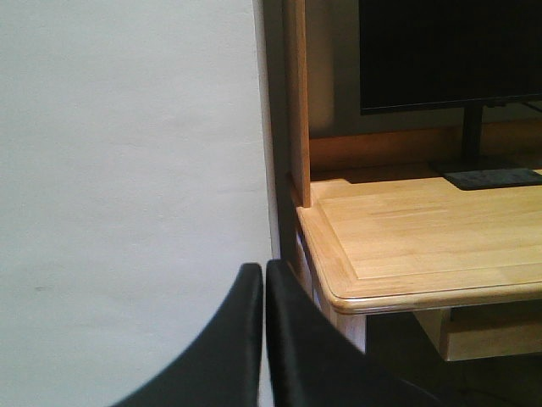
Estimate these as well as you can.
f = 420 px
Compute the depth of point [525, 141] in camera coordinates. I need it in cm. 101.7
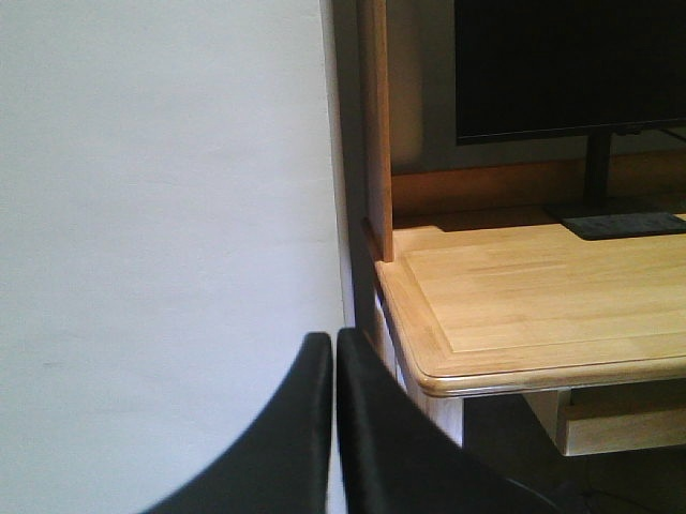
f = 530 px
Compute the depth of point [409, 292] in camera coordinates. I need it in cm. 68.6
